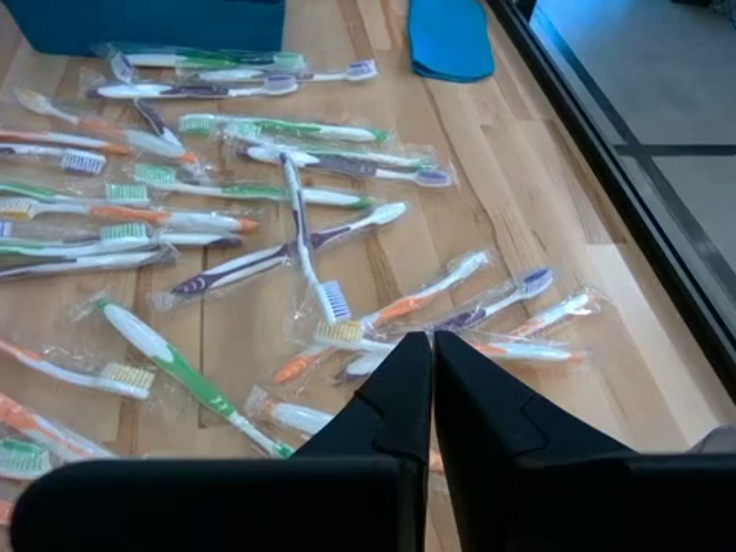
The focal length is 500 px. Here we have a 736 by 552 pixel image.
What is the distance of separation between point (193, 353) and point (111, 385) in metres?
0.049

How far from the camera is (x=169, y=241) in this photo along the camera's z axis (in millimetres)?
364

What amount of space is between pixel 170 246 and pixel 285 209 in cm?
9.0

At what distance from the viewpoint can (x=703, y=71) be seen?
2381mm

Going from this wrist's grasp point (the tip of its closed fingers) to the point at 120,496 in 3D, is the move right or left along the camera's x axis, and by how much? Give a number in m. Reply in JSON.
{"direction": "left", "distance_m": 0.034}

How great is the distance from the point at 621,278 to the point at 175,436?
0.346 metres

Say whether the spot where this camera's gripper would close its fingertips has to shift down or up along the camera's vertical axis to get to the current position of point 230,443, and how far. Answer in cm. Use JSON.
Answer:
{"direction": "down", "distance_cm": 7.8}

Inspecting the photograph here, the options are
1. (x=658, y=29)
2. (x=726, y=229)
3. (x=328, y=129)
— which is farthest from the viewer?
(x=658, y=29)

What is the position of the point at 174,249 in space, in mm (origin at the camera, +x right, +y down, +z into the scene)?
(-138, -19, 364)

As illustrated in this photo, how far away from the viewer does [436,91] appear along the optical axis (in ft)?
1.723

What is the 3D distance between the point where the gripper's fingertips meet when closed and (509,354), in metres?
0.235

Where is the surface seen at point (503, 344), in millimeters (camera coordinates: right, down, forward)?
(92, 46, 333)

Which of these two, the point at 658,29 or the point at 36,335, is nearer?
the point at 36,335

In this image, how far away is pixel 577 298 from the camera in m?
0.372

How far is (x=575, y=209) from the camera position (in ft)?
1.447

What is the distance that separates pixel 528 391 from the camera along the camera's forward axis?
0.075 metres

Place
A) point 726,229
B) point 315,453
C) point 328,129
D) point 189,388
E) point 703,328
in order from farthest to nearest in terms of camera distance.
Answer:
point 726,229, point 328,129, point 703,328, point 189,388, point 315,453

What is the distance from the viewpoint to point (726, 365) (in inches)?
13.60

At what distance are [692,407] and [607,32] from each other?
9.026 feet

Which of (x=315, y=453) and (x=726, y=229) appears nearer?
(x=315, y=453)

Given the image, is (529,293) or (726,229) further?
(726,229)

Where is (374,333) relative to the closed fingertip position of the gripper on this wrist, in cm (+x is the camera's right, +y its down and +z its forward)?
(-1.1, 2.0, 22.0)

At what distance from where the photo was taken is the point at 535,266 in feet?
1.297

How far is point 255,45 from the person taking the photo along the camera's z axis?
49.7 centimetres

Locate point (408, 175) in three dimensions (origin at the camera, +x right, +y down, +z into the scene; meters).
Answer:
(0.036, -0.088, 0.438)

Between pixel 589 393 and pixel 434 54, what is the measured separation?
40.4cm

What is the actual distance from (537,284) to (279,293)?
190mm
